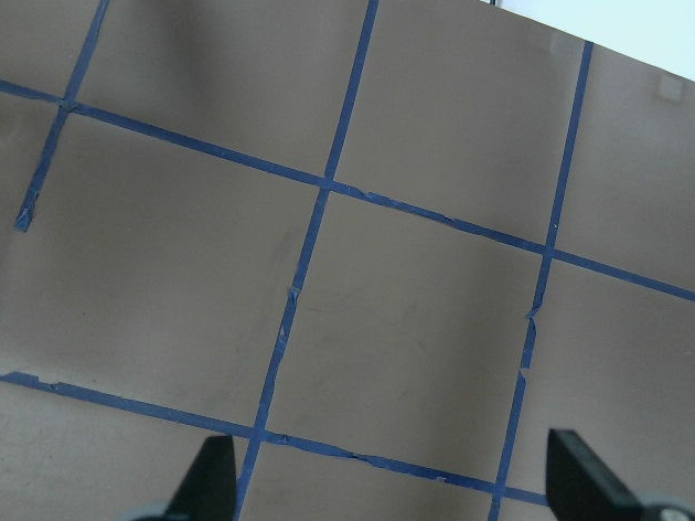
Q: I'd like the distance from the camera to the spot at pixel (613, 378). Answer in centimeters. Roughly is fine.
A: 52 centimeters
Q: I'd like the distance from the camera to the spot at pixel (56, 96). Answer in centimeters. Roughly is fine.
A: 46 centimeters
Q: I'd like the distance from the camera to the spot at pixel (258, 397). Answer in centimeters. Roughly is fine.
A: 46 centimeters
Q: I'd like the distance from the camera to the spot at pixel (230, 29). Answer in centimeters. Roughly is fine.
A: 49 centimeters
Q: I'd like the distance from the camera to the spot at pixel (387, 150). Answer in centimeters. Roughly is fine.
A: 51 centimeters
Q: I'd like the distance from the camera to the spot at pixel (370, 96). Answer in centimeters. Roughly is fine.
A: 51 centimeters
